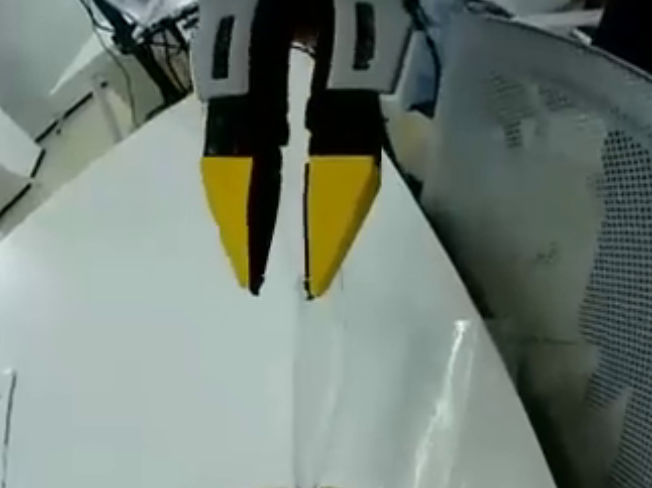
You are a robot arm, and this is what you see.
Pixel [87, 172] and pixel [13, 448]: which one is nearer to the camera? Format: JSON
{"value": "pixel [13, 448]"}
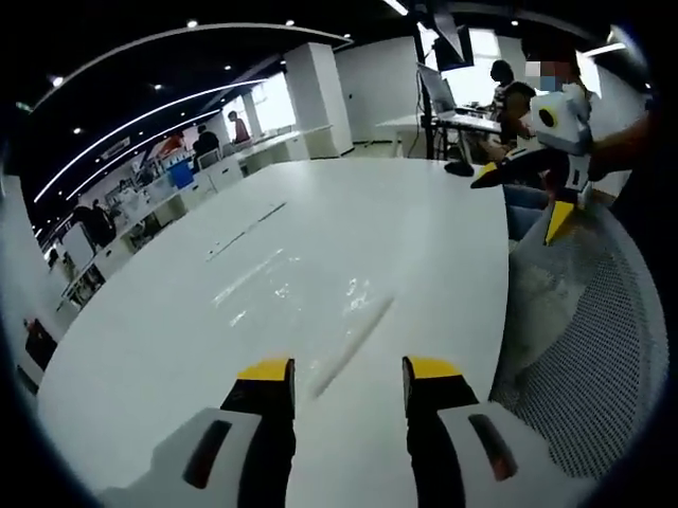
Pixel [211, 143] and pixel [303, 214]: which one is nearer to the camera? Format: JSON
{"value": "pixel [303, 214]"}
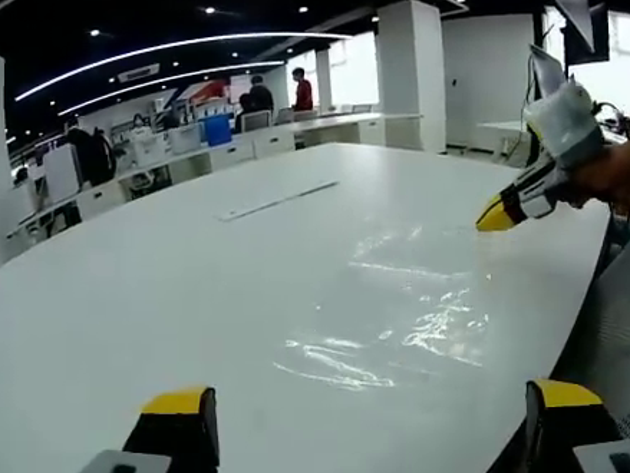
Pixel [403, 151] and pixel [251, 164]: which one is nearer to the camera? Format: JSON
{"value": "pixel [403, 151]"}
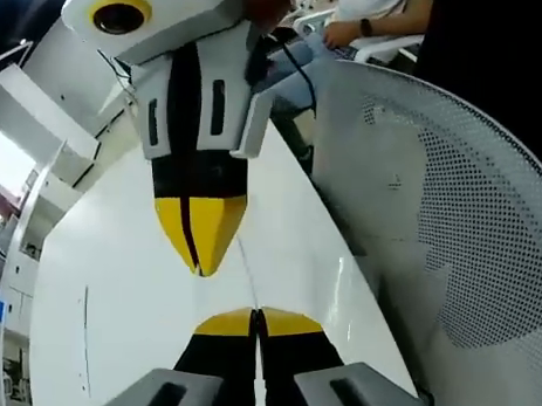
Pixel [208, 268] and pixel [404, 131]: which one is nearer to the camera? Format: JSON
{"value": "pixel [208, 268]"}
